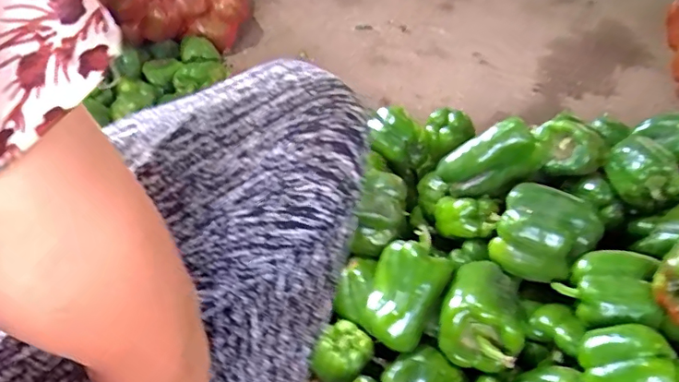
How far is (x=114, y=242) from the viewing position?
0.735 ft

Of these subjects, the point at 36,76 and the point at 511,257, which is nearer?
the point at 36,76

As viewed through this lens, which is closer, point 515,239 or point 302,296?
point 302,296

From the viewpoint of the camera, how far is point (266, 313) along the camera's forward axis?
42.2 cm

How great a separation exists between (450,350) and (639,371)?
180mm

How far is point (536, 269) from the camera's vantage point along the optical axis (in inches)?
25.16

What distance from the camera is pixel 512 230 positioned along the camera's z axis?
0.644 metres

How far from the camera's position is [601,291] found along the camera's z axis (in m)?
0.559

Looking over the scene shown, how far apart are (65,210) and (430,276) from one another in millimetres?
469

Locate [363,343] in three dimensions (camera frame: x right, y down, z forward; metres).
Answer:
(0.029, 0.186, 0.663)

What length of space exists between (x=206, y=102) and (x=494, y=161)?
43.2cm

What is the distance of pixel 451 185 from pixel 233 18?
78.2 centimetres

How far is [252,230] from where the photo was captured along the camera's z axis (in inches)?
14.11

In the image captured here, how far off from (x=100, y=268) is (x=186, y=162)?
0.411 feet

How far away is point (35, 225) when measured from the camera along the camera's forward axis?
19.1 centimetres

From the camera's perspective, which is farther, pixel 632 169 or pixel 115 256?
pixel 632 169

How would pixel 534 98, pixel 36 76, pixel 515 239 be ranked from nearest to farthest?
pixel 36 76
pixel 515 239
pixel 534 98

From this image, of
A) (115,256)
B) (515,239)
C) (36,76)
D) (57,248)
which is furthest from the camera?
(515,239)

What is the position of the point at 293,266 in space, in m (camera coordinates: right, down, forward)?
(-0.034, 0.057, 0.409)

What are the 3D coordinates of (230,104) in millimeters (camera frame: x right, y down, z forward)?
(-72, -57, 358)

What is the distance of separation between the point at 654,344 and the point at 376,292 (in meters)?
0.283

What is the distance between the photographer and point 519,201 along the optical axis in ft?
2.112

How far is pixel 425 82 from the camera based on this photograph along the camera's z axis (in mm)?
1266
